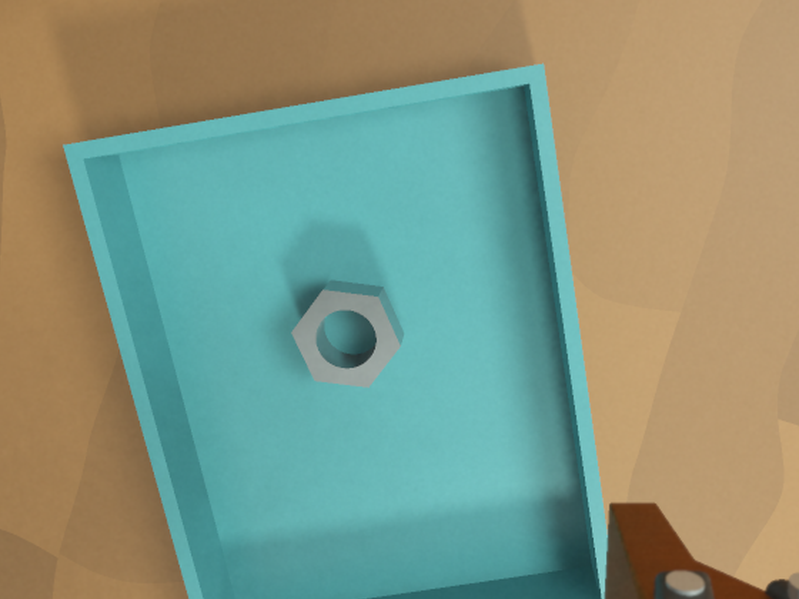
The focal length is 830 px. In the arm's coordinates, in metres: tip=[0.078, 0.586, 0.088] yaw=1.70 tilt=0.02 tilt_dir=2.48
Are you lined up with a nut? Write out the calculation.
Nut: at (336, 360)
Going straight down, the gripper lands at: (361, 373)
Error right in the image ≈ -0.008 m
Error up in the image ≈ 0.002 m
Image right, in the arm's axes = (cos(yaw), sin(yaw)) = (cos(1.70), sin(1.70)) = (-0.129, 0.992)
Image up, in the arm's axes = (-sin(yaw), cos(yaw)) = (-0.992, -0.129)
Move = error right × image right + error up × image up = -0.008 × (-0.129, 0.992) + 0.002 × (-0.992, -0.129) = (-0.001, -0.008) m
New position = tip + move = (0.078, 0.586) + (-0.001, -0.008) = (0.077, 0.578) m
Length of the move = √((-0.001)² + (-0.008)²) = 0.008 m
Lined up (within 0.02 m)? 0.008 < 0.02, so yes
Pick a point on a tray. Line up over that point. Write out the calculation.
Tray: at (404, 458)
Going straight down, the gripper lands at: (361, 373)
Error right in the image ≈ 0.010 m
Error up in the image ≈ -0.031 m
Image right, in the arm's axes = (cos(yaw), sin(yaw)) = (cos(1.70), sin(1.70)) = (-0.129, 0.992)
Image up, in the arm's axes = (-sin(yaw), cos(yaw)) = (-0.992, -0.129)
Move = error right × image right + error up × image up = 0.010 × (-0.129, 0.992) + (-0.031) × (-0.992, -0.129) = (0.029, 0.014) m
New position = tip + move = (0.078, 0.586) + (0.029, 0.014) = (0.107, 0.600) m
Length of the move = √(0.029² + 0.014²) = 0.032 m
Lined up before the move (within 0.02 m)? 0.032 ≥ 0.02, so no
